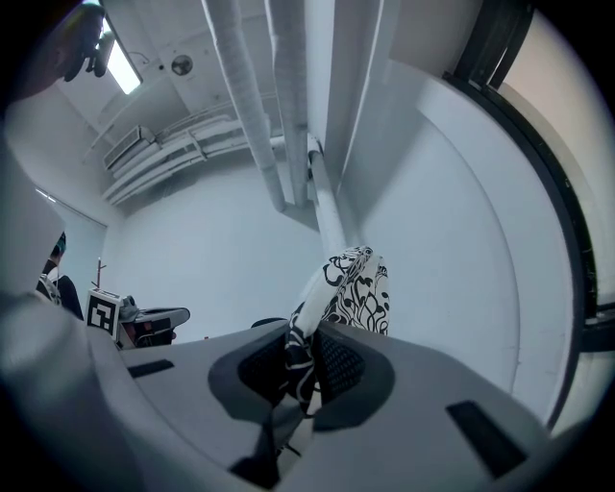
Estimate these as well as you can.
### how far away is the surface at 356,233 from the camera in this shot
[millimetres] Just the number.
877

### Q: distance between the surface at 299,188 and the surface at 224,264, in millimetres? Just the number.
865

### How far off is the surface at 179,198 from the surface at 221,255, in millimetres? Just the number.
1047

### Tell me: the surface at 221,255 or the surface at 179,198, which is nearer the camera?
surface at 221,255

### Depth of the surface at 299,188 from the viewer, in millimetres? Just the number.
1028

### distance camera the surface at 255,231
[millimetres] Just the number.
1206

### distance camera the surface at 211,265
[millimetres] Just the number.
1115

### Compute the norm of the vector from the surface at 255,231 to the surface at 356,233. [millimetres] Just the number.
825

